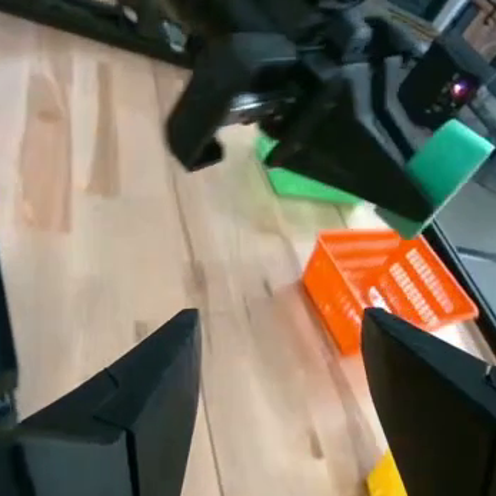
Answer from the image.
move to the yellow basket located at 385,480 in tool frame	3.3 inches to the right, then 7.9 inches down, then 5.8 inches forward
